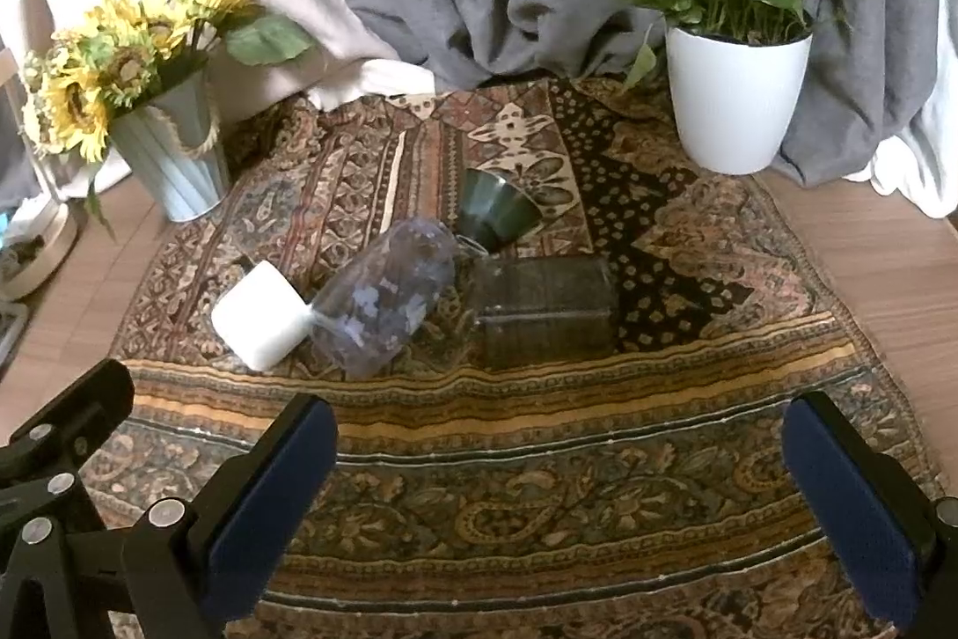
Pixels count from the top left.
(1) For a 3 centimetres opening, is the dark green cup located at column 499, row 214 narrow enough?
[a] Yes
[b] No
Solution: b
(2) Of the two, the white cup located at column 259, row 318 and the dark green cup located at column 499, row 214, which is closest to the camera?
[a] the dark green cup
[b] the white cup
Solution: b
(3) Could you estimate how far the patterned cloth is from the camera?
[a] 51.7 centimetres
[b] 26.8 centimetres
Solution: b
